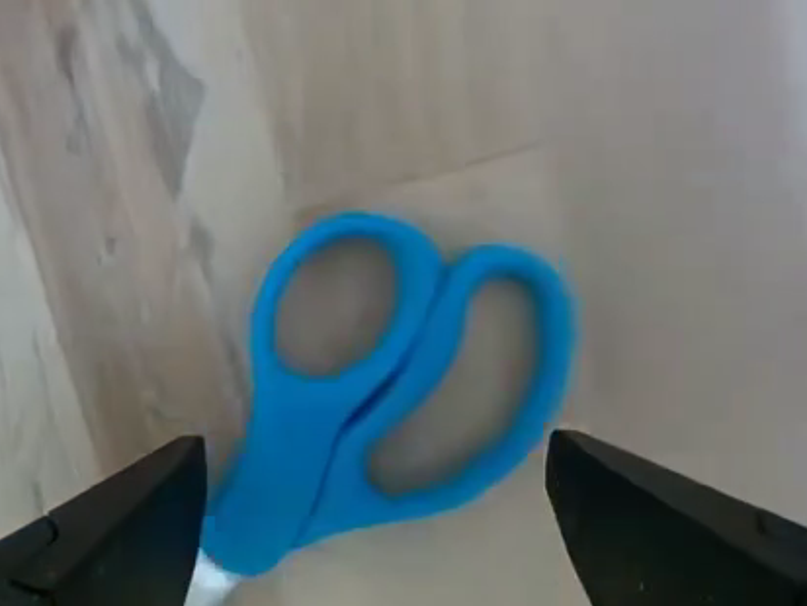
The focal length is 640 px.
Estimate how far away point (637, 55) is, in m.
0.12
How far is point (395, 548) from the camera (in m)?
0.13
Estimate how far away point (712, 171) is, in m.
0.12
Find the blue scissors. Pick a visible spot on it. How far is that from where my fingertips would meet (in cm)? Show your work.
Where the fingertips would meet: pixel (372, 453), depth ≈ 11.0 cm
Blue scissors: pixel (297, 495), depth ≈ 11.7 cm
Forward = object depth − fingertip depth = 11.7 − 11.0 = 0.7 cm
Right of the fingertips ≈ -1.3 cm
Down from the fingertips ≈ 0.9 cm
Total distance = √(forward² + right² + down²) = √(0.7² + (-1.3)² + 0.9²) = 1.7 cm
